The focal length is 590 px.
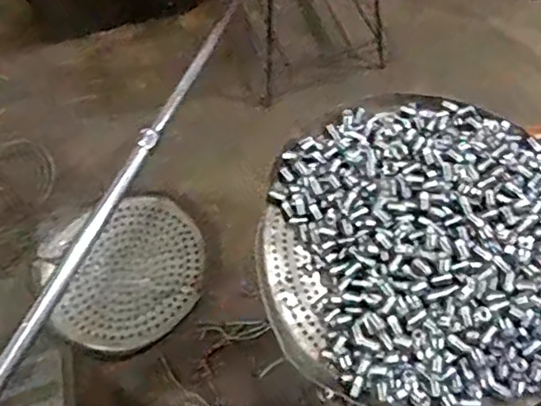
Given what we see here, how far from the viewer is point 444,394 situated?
58.8cm

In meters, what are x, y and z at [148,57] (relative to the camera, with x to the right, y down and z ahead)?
(-0.372, -0.444, 1.796)

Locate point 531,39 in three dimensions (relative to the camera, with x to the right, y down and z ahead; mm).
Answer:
(757, -474, 1624)

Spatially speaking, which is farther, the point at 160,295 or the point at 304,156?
the point at 160,295

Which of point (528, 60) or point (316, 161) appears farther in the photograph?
point (528, 60)

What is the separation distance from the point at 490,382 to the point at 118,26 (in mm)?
1499

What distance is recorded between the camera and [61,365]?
0.611 metres

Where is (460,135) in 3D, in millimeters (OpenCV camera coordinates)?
(235, -84, 709)

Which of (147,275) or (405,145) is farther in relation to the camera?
(147,275)

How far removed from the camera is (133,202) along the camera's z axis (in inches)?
59.38

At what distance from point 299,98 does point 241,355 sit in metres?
0.762

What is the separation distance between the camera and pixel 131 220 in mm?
1499

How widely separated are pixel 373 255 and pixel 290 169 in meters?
0.156

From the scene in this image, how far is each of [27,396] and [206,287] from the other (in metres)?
0.826

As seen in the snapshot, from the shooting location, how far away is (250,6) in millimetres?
1618

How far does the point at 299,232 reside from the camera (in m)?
0.698

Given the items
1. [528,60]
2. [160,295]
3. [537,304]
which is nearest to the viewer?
[537,304]

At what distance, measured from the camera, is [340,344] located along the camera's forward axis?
2.082 feet

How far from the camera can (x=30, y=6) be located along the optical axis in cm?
164.8

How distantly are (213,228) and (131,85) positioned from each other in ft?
1.949

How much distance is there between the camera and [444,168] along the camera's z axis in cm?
66.4

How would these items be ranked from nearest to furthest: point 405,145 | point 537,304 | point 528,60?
point 537,304 → point 405,145 → point 528,60

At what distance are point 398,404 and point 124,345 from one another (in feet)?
2.950
